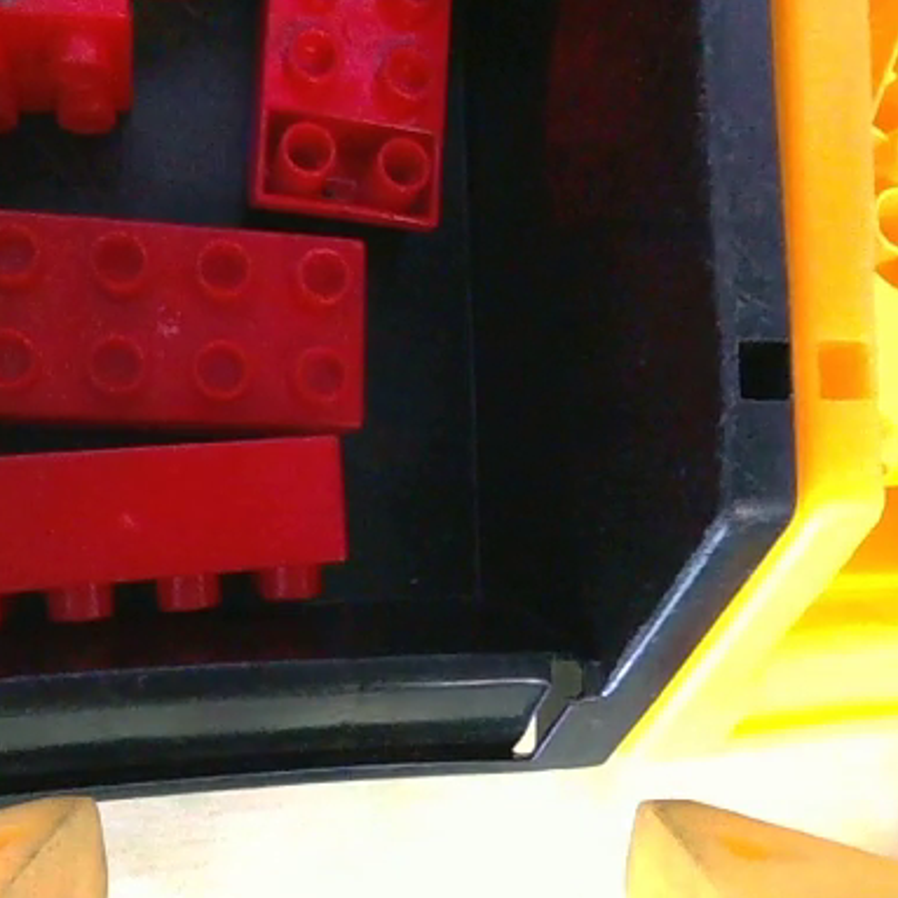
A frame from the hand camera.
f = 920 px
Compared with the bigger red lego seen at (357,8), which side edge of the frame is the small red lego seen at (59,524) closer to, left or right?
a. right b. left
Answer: b
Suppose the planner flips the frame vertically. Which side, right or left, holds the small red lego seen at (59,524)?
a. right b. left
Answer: b
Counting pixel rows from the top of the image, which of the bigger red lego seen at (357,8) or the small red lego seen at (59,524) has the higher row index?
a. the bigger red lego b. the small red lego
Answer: b
